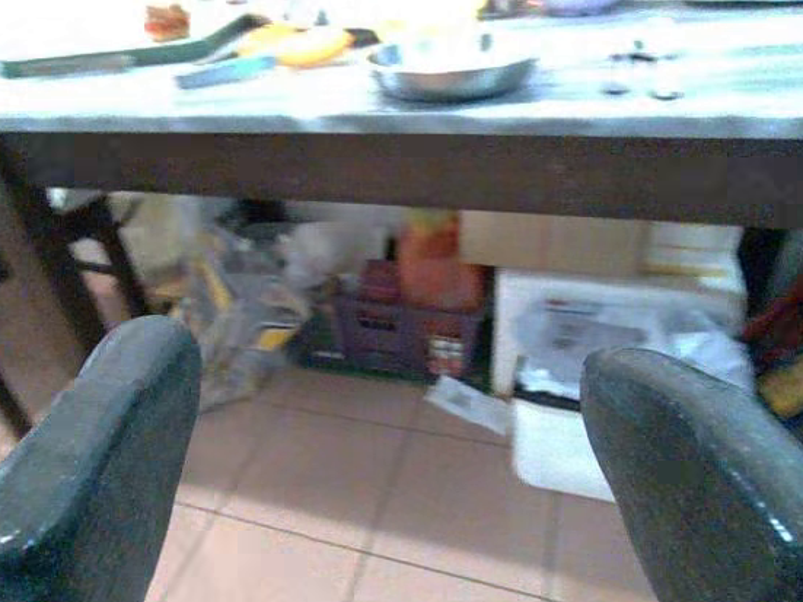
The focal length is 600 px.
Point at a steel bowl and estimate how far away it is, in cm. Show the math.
Pixel: (491, 69)
Edges: (375, 77), (535, 61)
Apparent size = √((535 − 375)² + (77 − 61)²) = 161 px
True size ≈ 12.8 cm
Distance from the camera = focal length × true size ÷ apparent size = 600 × 12.8 ÷ 161 = 47.7 cm
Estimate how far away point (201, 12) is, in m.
0.891
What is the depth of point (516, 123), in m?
0.454
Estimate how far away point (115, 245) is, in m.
1.223
